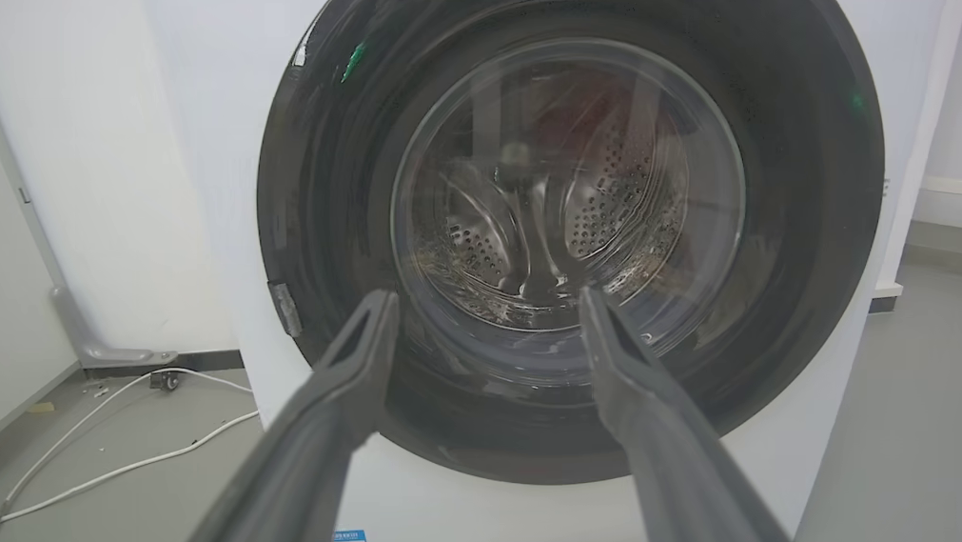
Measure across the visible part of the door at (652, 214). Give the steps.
Physical span ≈ 48.5 cm
Edges: (258, 214), (879, 214)
Span in pixels = 879 - 258 = 621 px
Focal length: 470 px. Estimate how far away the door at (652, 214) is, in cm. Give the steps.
Depth = focal length * physical span / span in pixels = 470 * 48.5 / 621 = 36.7 cm
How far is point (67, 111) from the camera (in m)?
0.868
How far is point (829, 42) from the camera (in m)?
0.314
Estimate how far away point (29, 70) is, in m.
0.832
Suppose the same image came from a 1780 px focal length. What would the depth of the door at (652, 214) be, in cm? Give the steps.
Depth = focal length * physical span / span in pixels = 1780 * 48.5 / 621 = 139.0 cm
